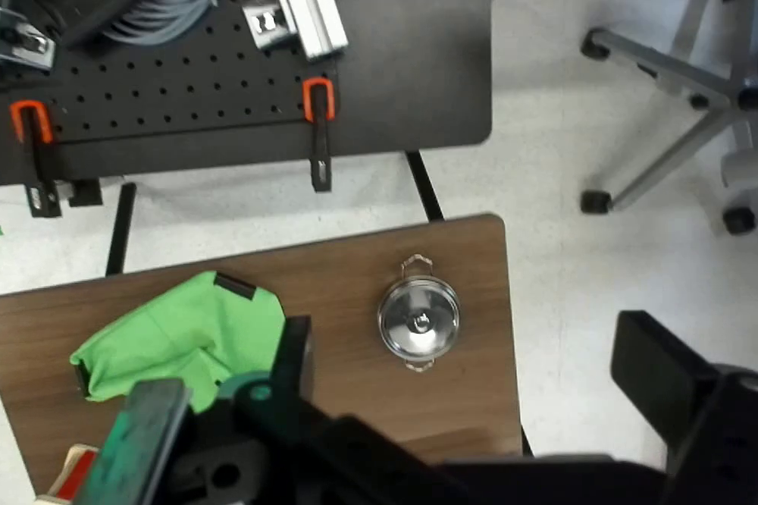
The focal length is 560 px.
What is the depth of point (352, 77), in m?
0.56
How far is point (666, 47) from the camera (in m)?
1.30
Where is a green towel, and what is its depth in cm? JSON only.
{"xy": [201, 336], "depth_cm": 66.9}
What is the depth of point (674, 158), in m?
1.11
